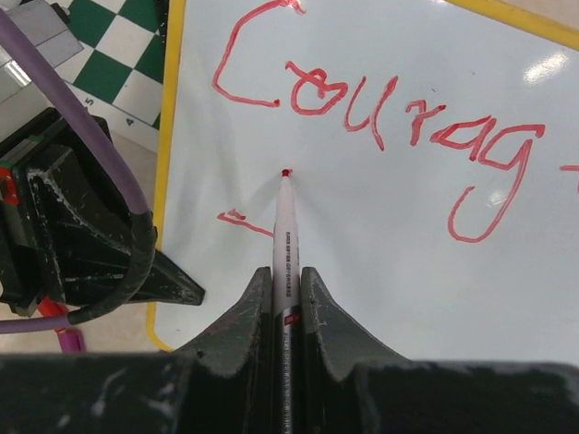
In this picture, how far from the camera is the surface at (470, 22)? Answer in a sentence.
In camera coordinates, the surface at (470, 22) has a depth of 14.3 cm.
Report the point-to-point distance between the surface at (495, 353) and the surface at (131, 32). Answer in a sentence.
The distance separating the surface at (495, 353) and the surface at (131, 32) is roughly 37.9 cm.
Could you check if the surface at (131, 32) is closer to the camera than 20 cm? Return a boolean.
false
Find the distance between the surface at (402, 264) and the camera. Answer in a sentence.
In camera coordinates, the surface at (402, 264) has a depth of 21.6 cm.
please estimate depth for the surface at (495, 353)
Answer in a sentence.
Along the camera's viewing axis, the surface at (495, 353) is 25.0 cm out.
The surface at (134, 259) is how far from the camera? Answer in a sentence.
From where the picture was taken, the surface at (134, 259) is about 16.7 cm away.
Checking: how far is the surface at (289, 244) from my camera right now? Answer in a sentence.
From where the picture was taken, the surface at (289, 244) is about 15.1 cm away.
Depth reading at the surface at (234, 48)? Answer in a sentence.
As far as I can tell, the surface at (234, 48) is 16.1 cm from the camera.
